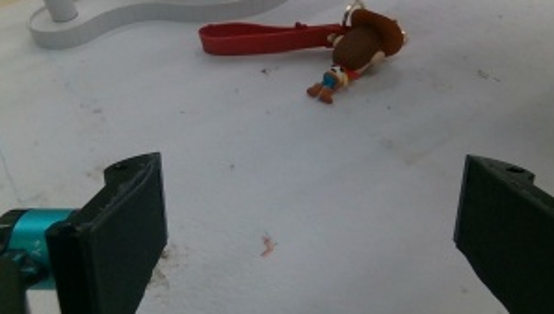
Judging by eye, point (x=374, y=164) is 22.1 centimeters from the camera.
From the camera, point (x=251, y=212) is more distant than point (x=491, y=287) by 11.2 centimeters.
The additional distance from the camera to point (x=13, y=15), beyond point (x=145, y=194), is 27.8 centimeters.
The distance between the lens and point (x=129, y=209) is 7.7 centimeters.
The z-distance from the camera to point (x=216, y=103) is 26.2 centimeters.
